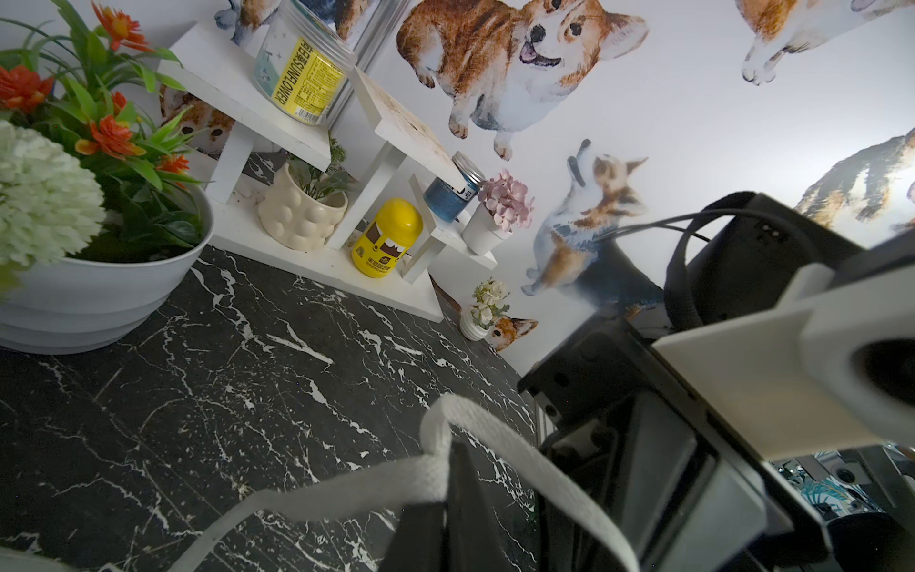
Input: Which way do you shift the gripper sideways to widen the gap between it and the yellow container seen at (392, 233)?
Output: right
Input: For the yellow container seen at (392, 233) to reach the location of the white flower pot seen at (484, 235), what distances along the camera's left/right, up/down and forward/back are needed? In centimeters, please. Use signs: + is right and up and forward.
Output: [14, 0, 0]
